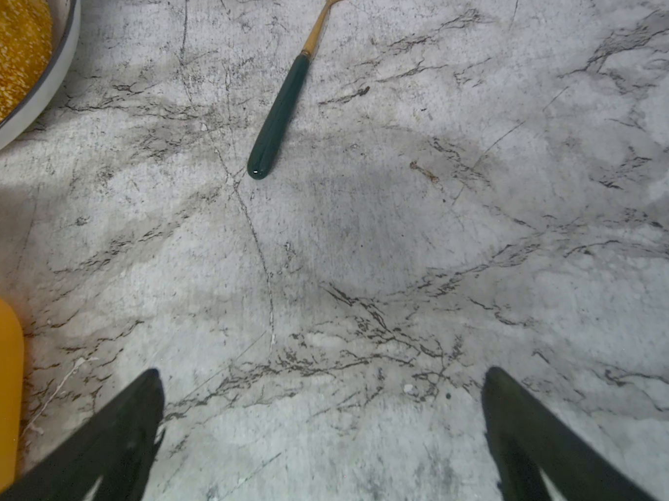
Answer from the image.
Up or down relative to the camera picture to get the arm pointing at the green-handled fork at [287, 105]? Needs to go up.
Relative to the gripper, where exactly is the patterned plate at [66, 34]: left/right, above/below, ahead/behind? Travel 161mm left, 84mm up and 163mm forward.
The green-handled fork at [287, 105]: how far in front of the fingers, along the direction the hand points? Around 153mm to go.
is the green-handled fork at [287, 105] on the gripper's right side No.
